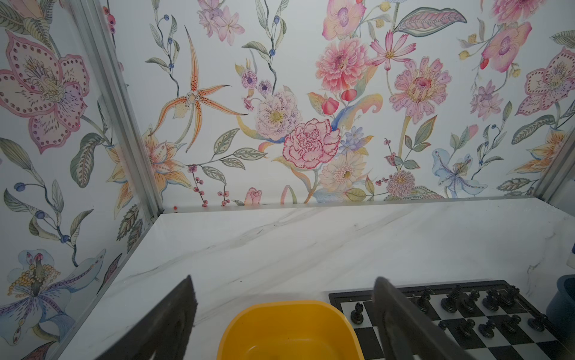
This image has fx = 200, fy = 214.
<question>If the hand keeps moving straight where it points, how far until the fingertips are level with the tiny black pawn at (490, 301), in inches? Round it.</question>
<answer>about 5 inches</answer>
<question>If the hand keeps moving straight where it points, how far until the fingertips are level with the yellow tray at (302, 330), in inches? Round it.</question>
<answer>about 4 inches</answer>
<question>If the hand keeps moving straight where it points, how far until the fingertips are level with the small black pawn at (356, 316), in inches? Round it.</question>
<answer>about 5 inches</answer>
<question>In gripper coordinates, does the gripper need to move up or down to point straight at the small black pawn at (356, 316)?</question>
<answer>down</answer>
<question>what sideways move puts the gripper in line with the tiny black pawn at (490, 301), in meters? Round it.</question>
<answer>right by 0.32 meters</answer>
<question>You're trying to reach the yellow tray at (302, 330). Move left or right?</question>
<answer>right</answer>
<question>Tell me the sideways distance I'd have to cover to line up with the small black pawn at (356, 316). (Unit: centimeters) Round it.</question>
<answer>right by 11 centimeters</answer>
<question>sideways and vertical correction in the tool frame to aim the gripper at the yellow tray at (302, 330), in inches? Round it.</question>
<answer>right by 1 inch, then down by 9 inches</answer>
